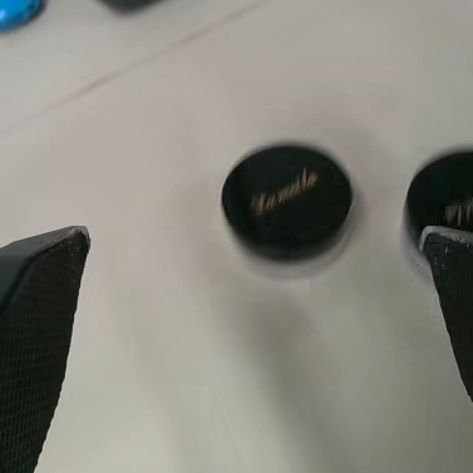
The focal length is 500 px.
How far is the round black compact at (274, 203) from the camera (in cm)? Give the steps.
Physical size ≈ 5.0 cm
Opposite edges: (222, 203), (351, 203)
Size in pixels = 351 - 222 = 129 px
Depth = focal length × physical size / size in pixels = 500 × 5.0 / 129 = 19.4 cm
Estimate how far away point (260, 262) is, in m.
0.201
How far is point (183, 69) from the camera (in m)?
0.287
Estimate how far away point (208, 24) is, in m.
0.304
